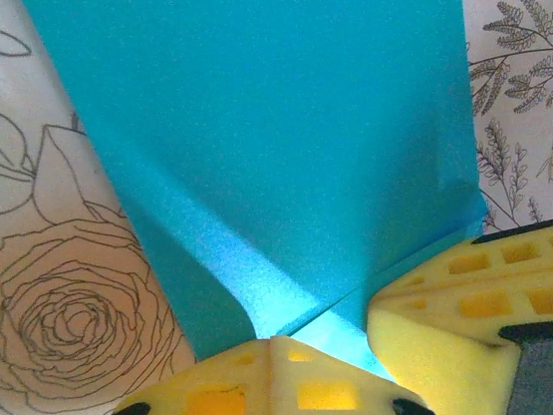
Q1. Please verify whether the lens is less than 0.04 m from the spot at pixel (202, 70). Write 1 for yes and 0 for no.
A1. 0

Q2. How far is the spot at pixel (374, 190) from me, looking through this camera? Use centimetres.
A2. 10.0 cm

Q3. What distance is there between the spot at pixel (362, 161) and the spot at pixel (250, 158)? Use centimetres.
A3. 3.1 cm

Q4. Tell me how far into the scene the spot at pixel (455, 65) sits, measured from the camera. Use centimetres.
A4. 10.5 cm

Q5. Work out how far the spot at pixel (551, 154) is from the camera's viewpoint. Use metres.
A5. 0.142 m

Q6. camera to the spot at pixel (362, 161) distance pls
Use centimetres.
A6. 9.5 cm

